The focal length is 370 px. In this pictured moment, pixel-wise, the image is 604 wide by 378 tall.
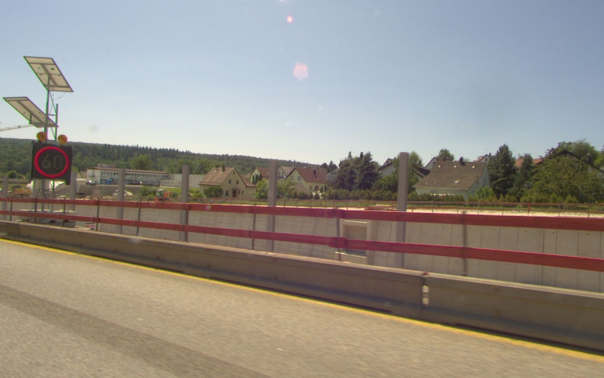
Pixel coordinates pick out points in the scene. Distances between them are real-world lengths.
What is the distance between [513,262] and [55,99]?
29931mm

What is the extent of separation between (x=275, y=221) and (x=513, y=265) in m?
22.1

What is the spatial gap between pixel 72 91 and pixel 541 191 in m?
56.5

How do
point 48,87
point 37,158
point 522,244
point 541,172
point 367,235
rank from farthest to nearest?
point 541,172
point 367,235
point 522,244
point 48,87
point 37,158

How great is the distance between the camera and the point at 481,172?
6351cm

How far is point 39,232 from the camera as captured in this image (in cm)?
1066

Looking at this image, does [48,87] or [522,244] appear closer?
[48,87]

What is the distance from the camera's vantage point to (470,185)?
58974 millimetres

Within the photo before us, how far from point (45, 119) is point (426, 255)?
27232 millimetres

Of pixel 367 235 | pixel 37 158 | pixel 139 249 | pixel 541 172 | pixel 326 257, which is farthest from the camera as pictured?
pixel 541 172

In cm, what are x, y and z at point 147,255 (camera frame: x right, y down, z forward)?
(-306, 127, 764)

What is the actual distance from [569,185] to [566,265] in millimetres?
29088

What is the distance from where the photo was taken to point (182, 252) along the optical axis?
22.9ft

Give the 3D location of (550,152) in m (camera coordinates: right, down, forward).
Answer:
(42.77, -5.96, 61.44)

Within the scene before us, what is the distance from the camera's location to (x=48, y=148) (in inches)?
604

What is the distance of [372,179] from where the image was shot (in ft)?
258

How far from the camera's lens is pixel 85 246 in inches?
356

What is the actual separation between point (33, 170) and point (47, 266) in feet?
31.5

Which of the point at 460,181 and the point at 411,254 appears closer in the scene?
the point at 411,254

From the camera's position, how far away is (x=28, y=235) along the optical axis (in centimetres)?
1075

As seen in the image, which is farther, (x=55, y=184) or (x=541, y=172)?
(x=541, y=172)

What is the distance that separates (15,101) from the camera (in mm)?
15842

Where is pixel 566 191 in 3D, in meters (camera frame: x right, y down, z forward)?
(36.18, 0.36, 48.79)
